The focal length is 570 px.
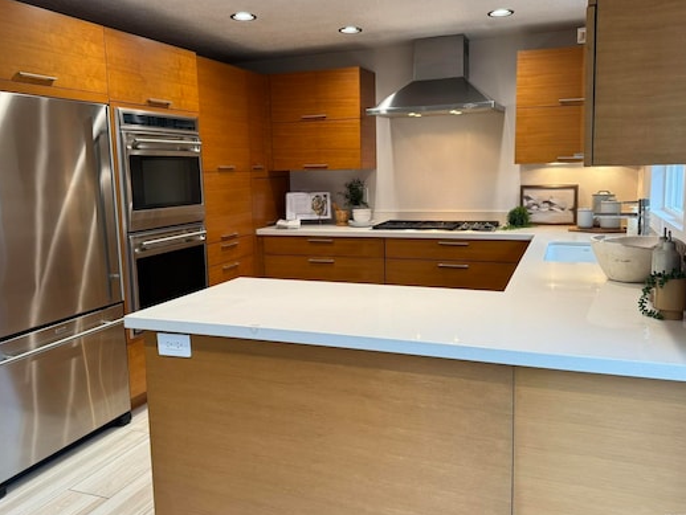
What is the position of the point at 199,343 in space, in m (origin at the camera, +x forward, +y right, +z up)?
(1.72, -0.43, -0.26)

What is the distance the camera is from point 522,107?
3910 mm

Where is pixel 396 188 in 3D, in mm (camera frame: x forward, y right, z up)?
(4704, 444, 572)

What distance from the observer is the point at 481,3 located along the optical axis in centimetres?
328

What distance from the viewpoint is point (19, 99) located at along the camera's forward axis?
2373 millimetres

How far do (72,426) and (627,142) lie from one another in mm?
2681

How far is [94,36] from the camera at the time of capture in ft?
9.11

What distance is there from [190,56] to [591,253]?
265 centimetres

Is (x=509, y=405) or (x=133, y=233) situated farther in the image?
(x=133, y=233)

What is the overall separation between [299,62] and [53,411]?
11.0ft

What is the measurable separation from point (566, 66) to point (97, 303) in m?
3.24

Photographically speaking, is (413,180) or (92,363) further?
(413,180)

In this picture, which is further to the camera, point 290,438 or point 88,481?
point 88,481

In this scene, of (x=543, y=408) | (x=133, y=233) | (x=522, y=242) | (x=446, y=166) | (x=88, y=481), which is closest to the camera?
(x=543, y=408)

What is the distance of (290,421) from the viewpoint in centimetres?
164

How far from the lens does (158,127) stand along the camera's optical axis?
10.5ft

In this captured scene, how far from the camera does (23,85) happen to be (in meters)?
2.43

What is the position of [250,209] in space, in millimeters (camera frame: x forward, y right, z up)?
(4367, -710, 369)

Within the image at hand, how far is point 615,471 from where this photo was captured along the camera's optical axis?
1.35 m

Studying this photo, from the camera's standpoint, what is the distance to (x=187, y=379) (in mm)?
1751

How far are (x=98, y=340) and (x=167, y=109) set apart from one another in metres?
1.39

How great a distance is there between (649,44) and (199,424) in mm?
1549

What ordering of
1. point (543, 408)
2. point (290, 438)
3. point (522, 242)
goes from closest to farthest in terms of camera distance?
point (543, 408)
point (290, 438)
point (522, 242)
